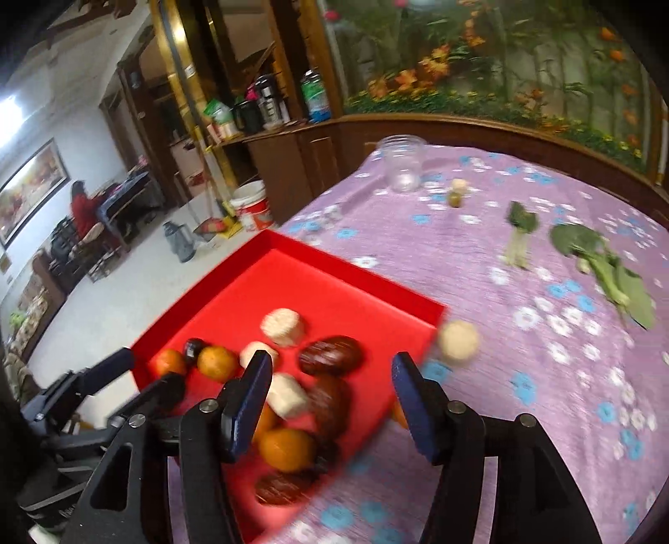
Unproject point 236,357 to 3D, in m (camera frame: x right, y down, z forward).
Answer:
(-0.087, 0.064, 0.222)

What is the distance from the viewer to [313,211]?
39.2 centimetres

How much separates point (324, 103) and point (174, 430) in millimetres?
1516

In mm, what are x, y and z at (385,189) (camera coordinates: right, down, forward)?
(95, -172, 416)

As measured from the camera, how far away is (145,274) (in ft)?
6.544

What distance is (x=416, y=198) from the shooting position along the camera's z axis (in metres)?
0.382

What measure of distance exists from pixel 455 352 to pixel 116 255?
3.906 m

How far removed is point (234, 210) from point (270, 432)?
83.03 inches

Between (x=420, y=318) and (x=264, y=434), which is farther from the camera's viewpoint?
(x=420, y=318)

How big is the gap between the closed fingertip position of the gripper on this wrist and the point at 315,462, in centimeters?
8.2

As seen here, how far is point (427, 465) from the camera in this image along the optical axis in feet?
0.460

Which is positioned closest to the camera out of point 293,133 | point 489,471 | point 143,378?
point 489,471

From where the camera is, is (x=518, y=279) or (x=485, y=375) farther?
(x=518, y=279)

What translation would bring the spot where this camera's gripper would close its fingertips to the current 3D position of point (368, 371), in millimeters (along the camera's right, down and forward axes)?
(30, 31, 72)

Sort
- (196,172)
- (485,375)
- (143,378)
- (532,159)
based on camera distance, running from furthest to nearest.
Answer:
(196,172)
(532,159)
(143,378)
(485,375)

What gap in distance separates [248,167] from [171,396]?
7.167 ft

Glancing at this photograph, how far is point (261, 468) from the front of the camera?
156 mm

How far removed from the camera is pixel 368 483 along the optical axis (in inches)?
5.54

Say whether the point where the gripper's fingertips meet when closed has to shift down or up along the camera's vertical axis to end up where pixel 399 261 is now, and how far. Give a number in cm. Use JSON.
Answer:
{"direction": "up", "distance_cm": 6.8}

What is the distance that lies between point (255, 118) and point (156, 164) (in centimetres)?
238.7

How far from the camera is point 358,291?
25.8cm

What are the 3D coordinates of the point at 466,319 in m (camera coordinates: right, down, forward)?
(0.127, 0.028, 0.216)

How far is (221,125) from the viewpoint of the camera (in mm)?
1443

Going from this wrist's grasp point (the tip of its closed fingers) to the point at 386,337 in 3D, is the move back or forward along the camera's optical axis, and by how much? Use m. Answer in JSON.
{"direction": "forward", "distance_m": 0.091}

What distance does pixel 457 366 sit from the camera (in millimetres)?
188

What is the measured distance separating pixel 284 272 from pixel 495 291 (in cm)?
23.5

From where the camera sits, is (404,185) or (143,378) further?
(404,185)
